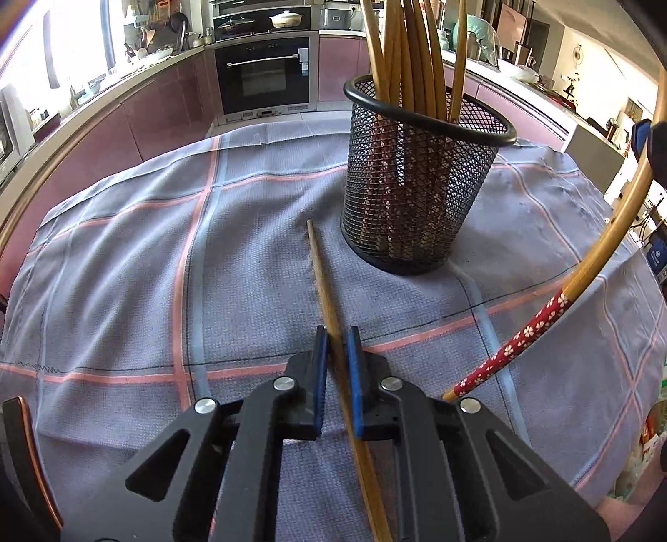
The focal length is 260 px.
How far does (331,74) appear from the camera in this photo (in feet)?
5.67

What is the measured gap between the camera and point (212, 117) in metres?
1.77

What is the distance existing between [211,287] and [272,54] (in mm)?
2228

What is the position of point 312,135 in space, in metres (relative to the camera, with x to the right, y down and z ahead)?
(-0.024, -0.141, 0.244)

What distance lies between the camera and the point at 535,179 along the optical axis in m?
0.24

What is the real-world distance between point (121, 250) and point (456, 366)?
0.25 meters

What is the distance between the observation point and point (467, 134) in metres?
0.08

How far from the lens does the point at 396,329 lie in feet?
0.44

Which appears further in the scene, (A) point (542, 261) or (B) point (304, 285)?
(A) point (542, 261)

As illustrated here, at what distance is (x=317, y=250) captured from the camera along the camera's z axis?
0.16m

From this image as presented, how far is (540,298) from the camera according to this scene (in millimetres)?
147

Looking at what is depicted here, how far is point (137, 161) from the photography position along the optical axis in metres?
0.67

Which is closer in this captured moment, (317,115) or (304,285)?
(304,285)

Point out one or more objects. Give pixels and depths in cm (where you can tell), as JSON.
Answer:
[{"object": "grey checked tablecloth", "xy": [125, 259], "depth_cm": 14.4}, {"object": "black mesh cup", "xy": [421, 188]}, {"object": "oven", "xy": [263, 79], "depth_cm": 165.2}]

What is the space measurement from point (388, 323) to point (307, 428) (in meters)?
0.08

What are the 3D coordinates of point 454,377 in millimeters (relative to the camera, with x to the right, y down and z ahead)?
(64, 58, 119)

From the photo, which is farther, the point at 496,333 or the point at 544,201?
the point at 544,201

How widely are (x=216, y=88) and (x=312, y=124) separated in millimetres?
2104
